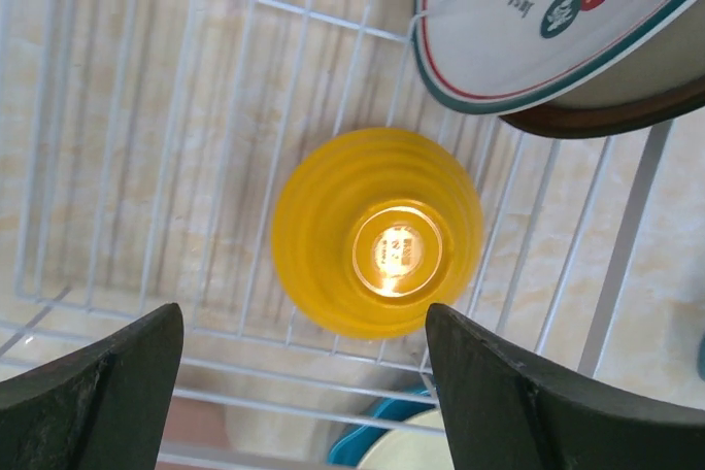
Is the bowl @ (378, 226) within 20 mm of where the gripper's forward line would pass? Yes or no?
No
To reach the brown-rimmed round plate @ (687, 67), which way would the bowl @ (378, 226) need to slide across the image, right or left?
right
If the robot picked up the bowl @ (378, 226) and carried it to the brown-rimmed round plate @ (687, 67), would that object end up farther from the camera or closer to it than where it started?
closer
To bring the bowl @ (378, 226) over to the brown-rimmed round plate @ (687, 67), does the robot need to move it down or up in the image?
up
